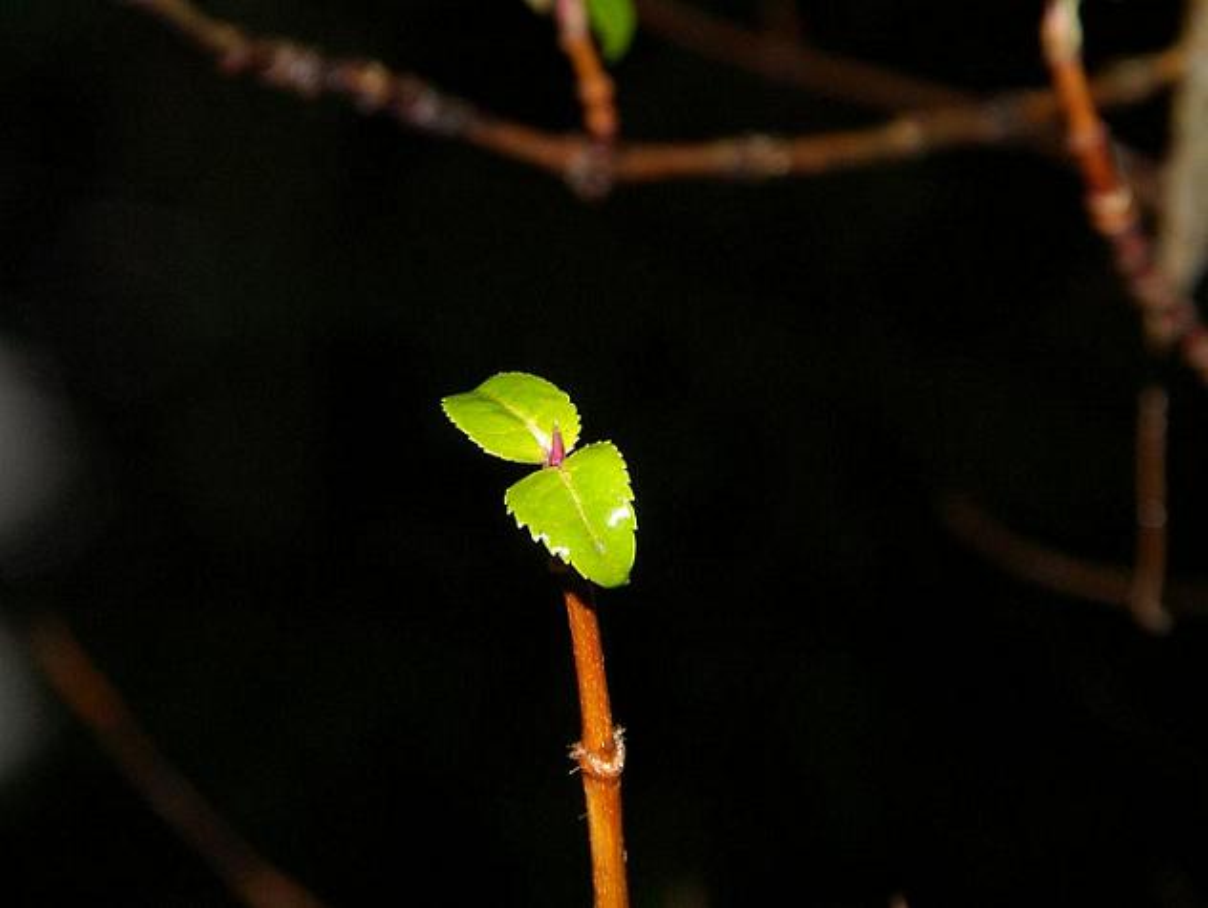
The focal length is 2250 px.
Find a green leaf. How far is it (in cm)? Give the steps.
Location: (582, 513)
Opposite edges: (549, 467), (627, 582)
Size in the image = √((627 − 549)² + (582 − 467)²) = 139 px
Real size ≈ 2.2 cm
Distance = focal length × real size ÷ size in the image = 2250 × 2.2 ÷ 139 = 35.6 cm
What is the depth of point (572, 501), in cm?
35.6
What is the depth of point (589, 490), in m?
0.359
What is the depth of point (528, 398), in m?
0.379
